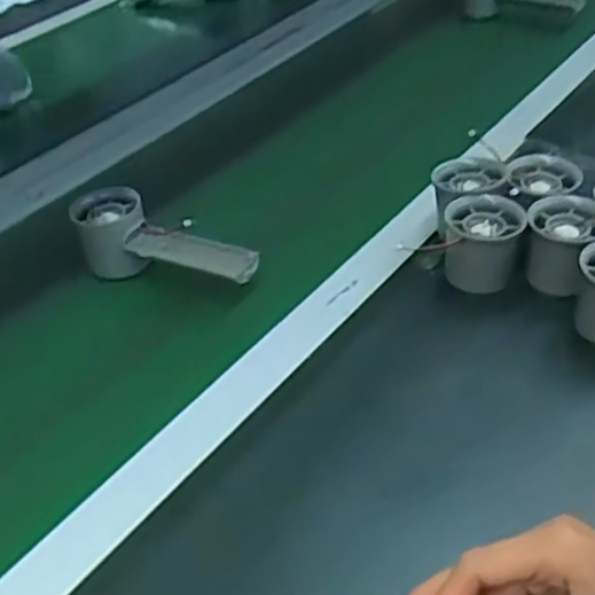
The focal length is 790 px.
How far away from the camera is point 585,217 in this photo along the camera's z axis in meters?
0.562

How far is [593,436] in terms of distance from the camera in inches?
18.02

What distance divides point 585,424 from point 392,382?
0.120 metres

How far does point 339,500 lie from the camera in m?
0.442

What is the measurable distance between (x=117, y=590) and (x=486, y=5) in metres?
0.825

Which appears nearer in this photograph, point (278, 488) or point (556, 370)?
point (278, 488)

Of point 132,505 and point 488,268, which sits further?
point 488,268

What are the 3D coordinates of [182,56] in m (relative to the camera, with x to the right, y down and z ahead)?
(-0.140, -0.292, 0.969)

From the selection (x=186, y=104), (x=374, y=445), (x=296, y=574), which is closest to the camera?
(x=296, y=574)

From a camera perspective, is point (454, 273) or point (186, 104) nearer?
point (454, 273)

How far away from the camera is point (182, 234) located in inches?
24.46

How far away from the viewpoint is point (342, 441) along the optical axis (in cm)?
47.3

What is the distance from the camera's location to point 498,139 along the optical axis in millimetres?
743

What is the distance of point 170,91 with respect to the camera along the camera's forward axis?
91.7 centimetres

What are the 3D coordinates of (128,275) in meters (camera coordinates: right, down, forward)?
(-0.137, -0.018, 0.640)

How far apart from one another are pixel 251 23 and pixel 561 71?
42.7 cm

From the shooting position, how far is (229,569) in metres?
0.414

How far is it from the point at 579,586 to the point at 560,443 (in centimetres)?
14.6

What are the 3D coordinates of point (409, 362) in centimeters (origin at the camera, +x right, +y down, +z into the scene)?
(7.5, 4.4, 53.0)

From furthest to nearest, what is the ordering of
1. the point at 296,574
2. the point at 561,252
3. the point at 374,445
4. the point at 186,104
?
the point at 186,104 > the point at 561,252 > the point at 374,445 > the point at 296,574

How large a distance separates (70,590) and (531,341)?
32.9 cm

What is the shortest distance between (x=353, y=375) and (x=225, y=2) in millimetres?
796

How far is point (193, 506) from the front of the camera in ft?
1.435
